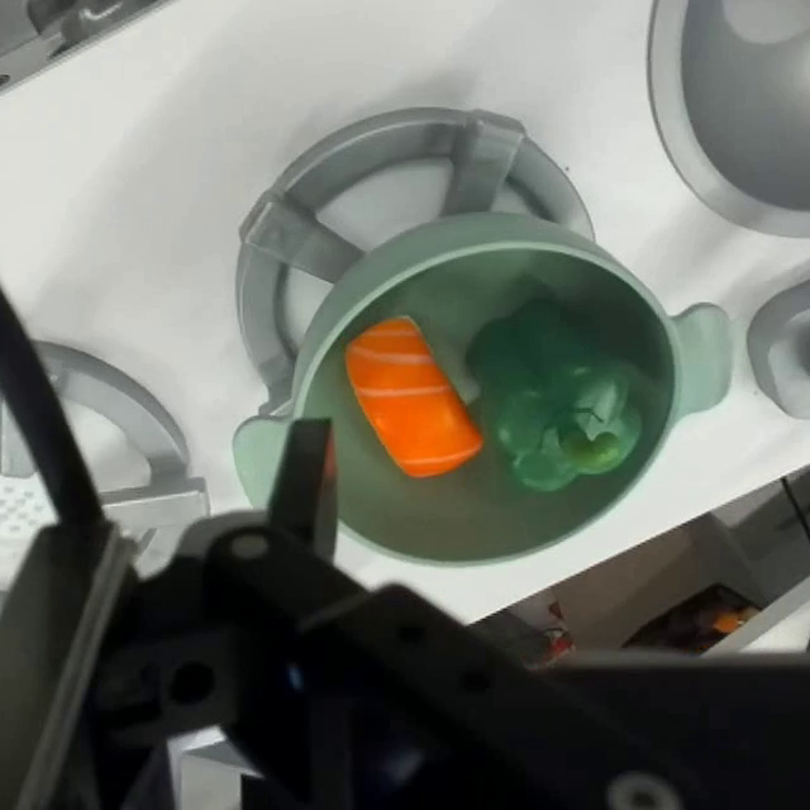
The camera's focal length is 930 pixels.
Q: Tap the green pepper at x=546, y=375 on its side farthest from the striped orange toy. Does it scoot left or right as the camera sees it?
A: left
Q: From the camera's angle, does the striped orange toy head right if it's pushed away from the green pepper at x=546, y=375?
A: no
